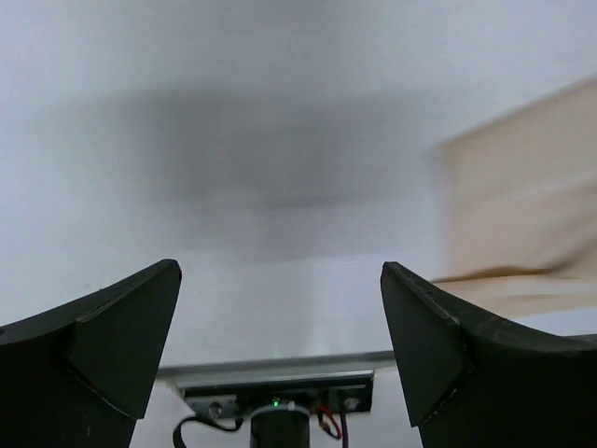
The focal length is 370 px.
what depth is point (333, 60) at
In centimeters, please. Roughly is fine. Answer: 15 cm.
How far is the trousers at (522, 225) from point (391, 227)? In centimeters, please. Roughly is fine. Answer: 8 cm.
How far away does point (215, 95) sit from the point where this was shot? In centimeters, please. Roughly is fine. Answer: 16 cm.
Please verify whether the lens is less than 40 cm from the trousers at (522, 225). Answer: Yes.
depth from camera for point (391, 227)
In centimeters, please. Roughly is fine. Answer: 22 cm.
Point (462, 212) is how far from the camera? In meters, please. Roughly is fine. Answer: 0.21 m.
